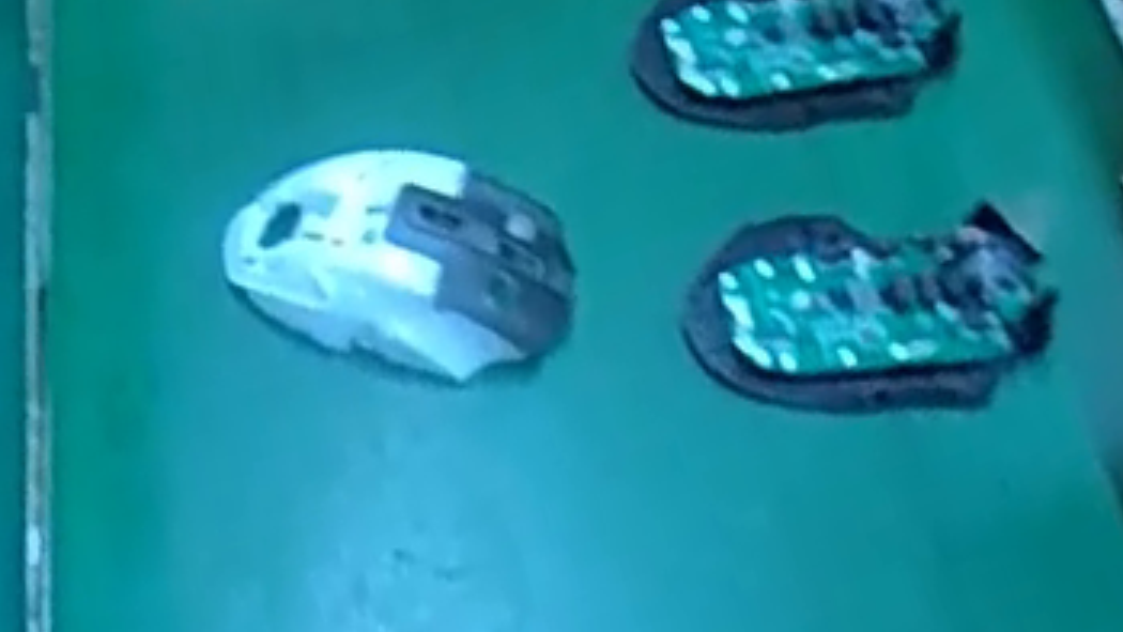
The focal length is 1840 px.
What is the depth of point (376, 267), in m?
0.599
